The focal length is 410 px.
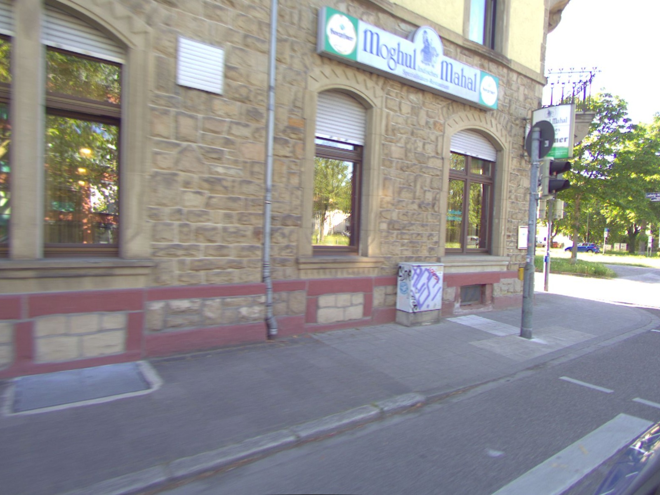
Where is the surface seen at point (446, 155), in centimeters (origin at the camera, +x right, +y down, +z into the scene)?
(218, -165, 770)

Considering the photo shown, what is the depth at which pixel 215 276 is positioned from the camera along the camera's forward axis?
504 centimetres

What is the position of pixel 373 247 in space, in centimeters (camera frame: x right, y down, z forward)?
(71, 0, 675)

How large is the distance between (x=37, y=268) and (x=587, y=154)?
2446 cm

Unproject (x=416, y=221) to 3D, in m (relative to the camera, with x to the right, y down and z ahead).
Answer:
(1.53, -0.44, 7.32)

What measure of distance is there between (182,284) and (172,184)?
1132 mm

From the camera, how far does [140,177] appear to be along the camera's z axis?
176 inches

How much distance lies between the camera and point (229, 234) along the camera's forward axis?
5081mm

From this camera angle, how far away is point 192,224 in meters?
4.85

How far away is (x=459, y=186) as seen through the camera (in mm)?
8722

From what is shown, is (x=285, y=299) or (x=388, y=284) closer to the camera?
(x=285, y=299)

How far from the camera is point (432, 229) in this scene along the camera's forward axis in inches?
298

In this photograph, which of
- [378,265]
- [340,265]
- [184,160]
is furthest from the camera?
[378,265]

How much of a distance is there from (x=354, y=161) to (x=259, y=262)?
104 inches

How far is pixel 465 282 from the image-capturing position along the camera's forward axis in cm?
815

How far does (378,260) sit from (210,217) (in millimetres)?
2936

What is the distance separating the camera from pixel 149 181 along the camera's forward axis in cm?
451

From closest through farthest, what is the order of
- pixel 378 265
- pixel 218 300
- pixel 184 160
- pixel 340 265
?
1. pixel 184 160
2. pixel 218 300
3. pixel 340 265
4. pixel 378 265

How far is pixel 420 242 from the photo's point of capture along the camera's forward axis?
739 centimetres

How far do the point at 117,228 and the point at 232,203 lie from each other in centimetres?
133

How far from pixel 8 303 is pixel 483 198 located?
857 cm

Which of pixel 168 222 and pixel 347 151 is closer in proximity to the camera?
pixel 168 222

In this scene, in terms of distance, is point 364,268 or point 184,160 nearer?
point 184,160
